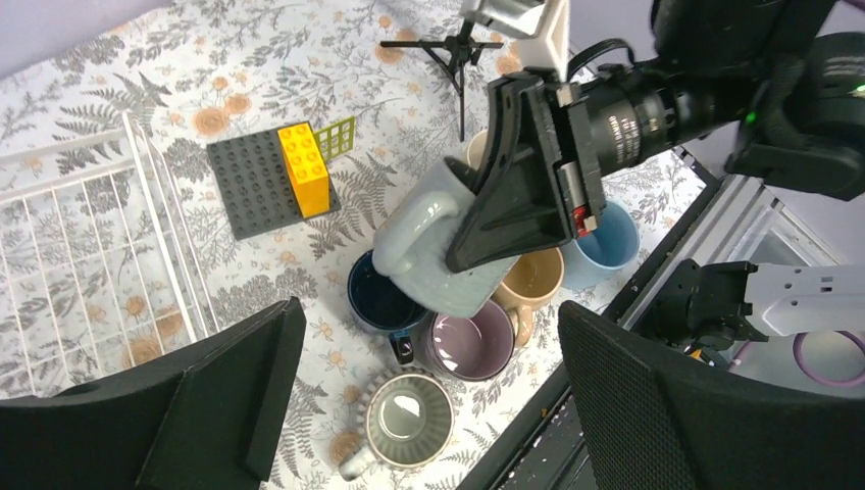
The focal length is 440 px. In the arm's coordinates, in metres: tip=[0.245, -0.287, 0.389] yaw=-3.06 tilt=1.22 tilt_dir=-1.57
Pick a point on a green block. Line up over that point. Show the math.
Green block: pixel (335, 138)
Where the gripper would land: (359, 372)
Offset right in the picture ~ -0.047 m
Offset up in the picture ~ 0.260 m
Picture right, in the arm's axes = (cos(yaw), sin(yaw)) = (cos(-3.06), sin(-3.06)) = (-0.997, -0.082)
Picture up, in the arm's axes = (-sin(yaw), cos(yaw)) = (0.082, -0.997)
Move = offset right * picture right + offset up * picture up = -0.047 * (-0.997, -0.082) + 0.260 * (0.082, -0.997) = (0.068, -0.255) m
Target = tip + move = (0.245, -0.287) + (0.068, -0.255) = (0.313, -0.542) m
Distance to move = sqrt(0.068**2 + (-0.255)**2) = 0.264 m
Lined up already (within 0.02 m)? 0.264 >= 0.02, so no
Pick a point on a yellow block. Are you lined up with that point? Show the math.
Yellow block: pixel (304, 162)
Where the gripper would land: (359, 372)
Offset right in the picture ~ -0.073 m
Offset up in the picture ~ 0.198 m
Picture right, in the arm's axes = (cos(yaw), sin(yaw)) = (cos(-3.06), sin(-3.06)) = (-0.997, -0.082)
Picture up, in the arm's axes = (-sin(yaw), cos(yaw)) = (0.082, -0.997)
Move = offset right * picture right + offset up * picture up = -0.073 * (-0.997, -0.082) + 0.198 * (0.082, -0.997) = (0.089, -0.191) m
Target = tip + move = (0.245, -0.287) + (0.089, -0.191) = (0.334, -0.478) m
Distance to move = sqrt(0.089**2 + (-0.191)**2) = 0.211 m
Lined up (within 0.02 m)? 0.211 >= 0.02, so no
